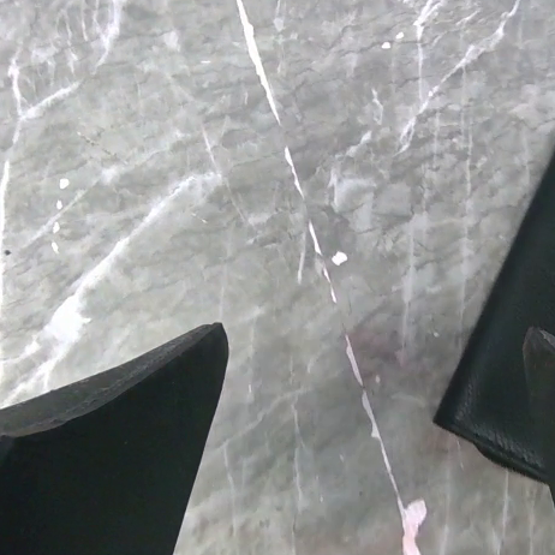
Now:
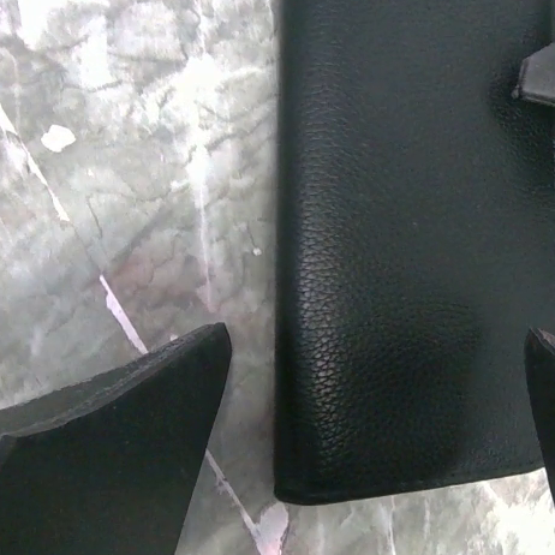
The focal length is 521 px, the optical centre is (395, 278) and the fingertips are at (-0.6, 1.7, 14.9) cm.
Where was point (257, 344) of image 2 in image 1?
[426, 392]
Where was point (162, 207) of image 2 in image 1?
[384, 300]
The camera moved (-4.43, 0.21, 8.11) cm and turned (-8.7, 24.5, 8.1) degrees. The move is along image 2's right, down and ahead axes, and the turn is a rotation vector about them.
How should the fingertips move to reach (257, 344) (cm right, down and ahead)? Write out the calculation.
Match in image 1: (426, 392)
Lens distortion: small
Without the rotation = (426, 392) rotated by (8.7, -24.5, -8.1) degrees = (208, 326)
Shift in x = 208 − 257 = -49 px
Pixels from centre = 208 − 395 = -187 px
Depth = (focal length × move right − pixels from centre × move ahead) / shift = (521 × (-4.43) − (-187) × 8.11) / (-49) = (-2308.03 − (-1516.57)) / (-49) = -791.46 / (-49) = 16.2 cm
Right of the camera = (x − centre x) × depth / focal length = (257 − 395) × 16.2 / 521 = -4.3 cm
Down from the camera = (y − centre y) × depth / focal length = (344 − 278) × 16.2 / 521 = 2.1 cm
Offset = (right, down, depth) − fingertips = (-4.3, 2.1, 16.2) − (-0.6, 1.7, 14.9) = (-3.7, 0.4, 1.3) cm
If I closed now, would that point be between the fingertips? maybe
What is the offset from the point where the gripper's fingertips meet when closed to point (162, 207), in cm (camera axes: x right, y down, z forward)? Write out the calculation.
Match in image 1: (384, 300)
Lens distortion: small
Without the rotation = (384, 300) rotated by (8.7, -24.5, -8.1) degrees = (142, 236)
Shift in y = 236 − 207 = 29 px
Pixels from centre = 236 − 278 = -42 px
Depth = (focal length × move down − pixels from centre × move ahead) / shift = (521 × 0.21 − (-42) × 8.11) / 29 = (109.41 − (-340.62)) / 29 = 450.03 / 29 = 15.5 cm
Right of the camera = (x − centre x) × depth / focal length = (162 − 395) × 15.5 / 521 = -6.9 cm
Down from the camera = (y − centre y) × depth / focal length = (207 − 278) × 15.5 / 521 = -2.1 cm
Offset = (right, down, depth) − fingertips = (-6.9, -2.1, 15.5) − (-0.6, 1.7, 14.9) = (-6.3, -3.8, 0.6) cm
If I closed now, would that point be between the fingertips? no
